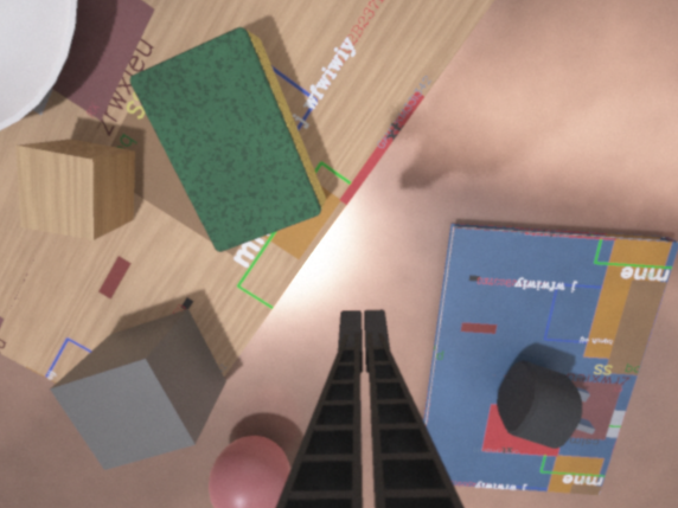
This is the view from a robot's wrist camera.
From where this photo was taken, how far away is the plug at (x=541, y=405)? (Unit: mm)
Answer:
I'd estimate 249 mm.
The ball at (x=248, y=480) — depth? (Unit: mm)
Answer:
Depth: 286 mm.
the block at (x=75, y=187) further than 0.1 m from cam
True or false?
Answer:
True
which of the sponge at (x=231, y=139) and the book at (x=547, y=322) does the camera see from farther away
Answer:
The book is further away.
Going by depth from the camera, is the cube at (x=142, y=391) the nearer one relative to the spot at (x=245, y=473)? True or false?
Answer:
True
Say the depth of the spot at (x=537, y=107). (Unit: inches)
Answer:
About 9.7 in from the camera.
